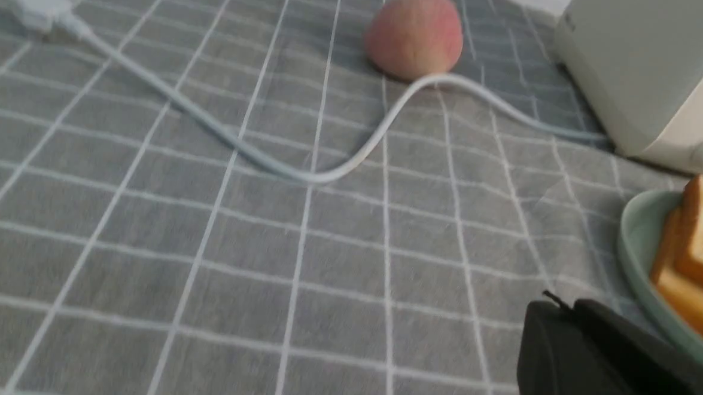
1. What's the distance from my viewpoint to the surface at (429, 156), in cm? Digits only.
40.0
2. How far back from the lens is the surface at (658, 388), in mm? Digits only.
84
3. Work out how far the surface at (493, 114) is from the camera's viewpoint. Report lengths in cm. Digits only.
47.0
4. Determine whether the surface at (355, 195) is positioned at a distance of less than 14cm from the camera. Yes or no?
No
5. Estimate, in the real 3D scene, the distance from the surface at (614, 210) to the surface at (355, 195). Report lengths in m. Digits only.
0.203
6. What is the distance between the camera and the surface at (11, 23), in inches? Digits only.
13.8
